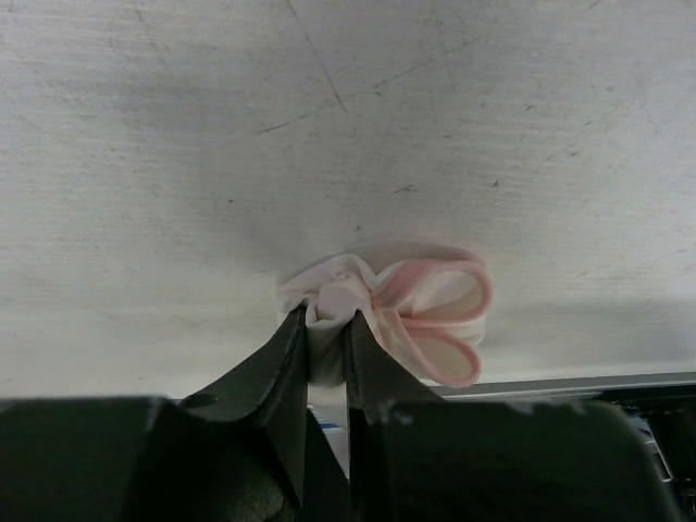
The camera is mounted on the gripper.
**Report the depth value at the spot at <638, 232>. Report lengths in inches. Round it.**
Roughly 6 inches.

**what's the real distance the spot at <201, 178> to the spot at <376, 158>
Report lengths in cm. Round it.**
4 centimetres

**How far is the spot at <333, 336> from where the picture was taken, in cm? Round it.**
The spot at <333, 336> sits about 13 centimetres away.

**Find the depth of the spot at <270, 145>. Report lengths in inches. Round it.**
The spot at <270, 145> sits about 4 inches away.

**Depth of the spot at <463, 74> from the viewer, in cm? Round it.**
Somewhere near 9 centimetres.

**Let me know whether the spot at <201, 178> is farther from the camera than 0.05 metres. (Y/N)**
Y

